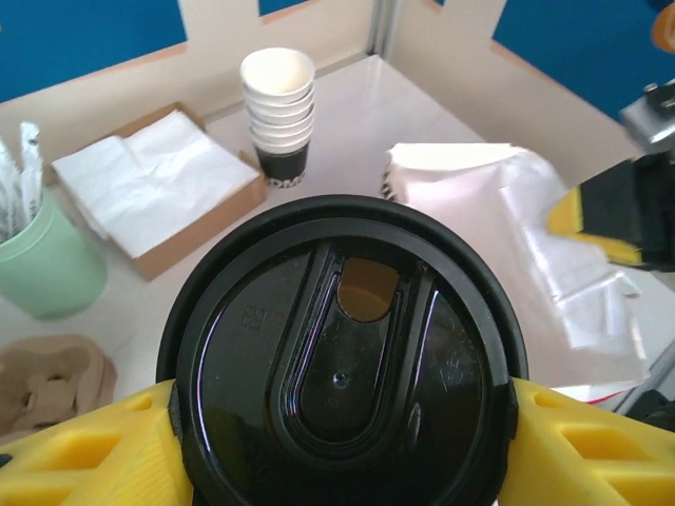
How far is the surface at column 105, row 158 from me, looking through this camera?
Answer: The depth is 575mm.
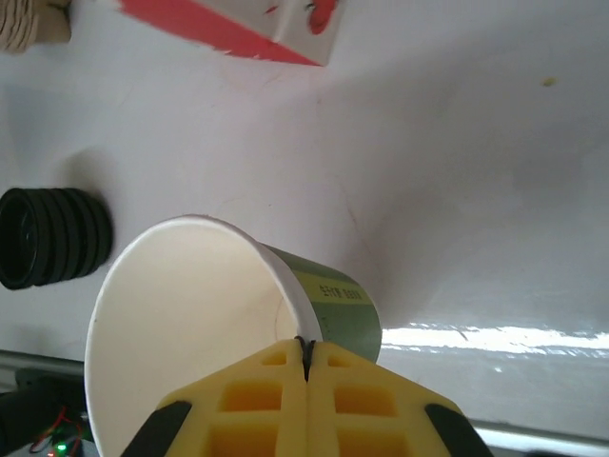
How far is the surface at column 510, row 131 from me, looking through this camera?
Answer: The depth is 179mm.
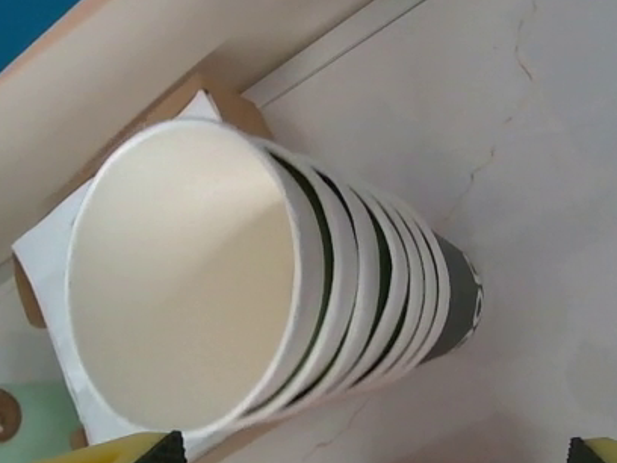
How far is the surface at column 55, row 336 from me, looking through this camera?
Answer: The depth is 437mm.
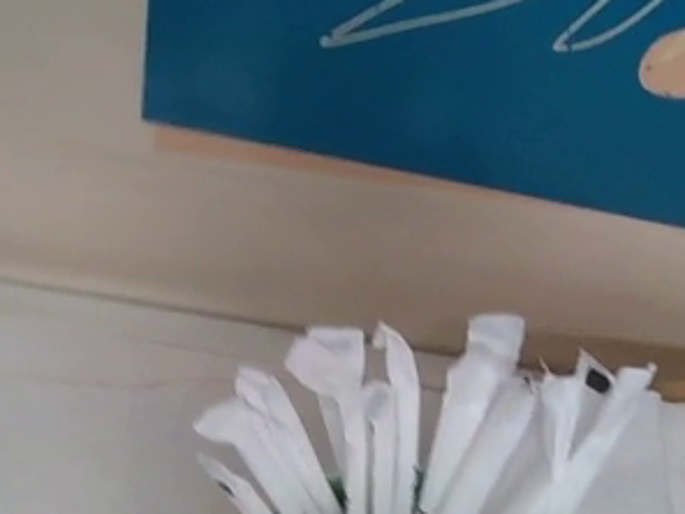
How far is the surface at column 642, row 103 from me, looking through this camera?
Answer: The depth is 341mm.
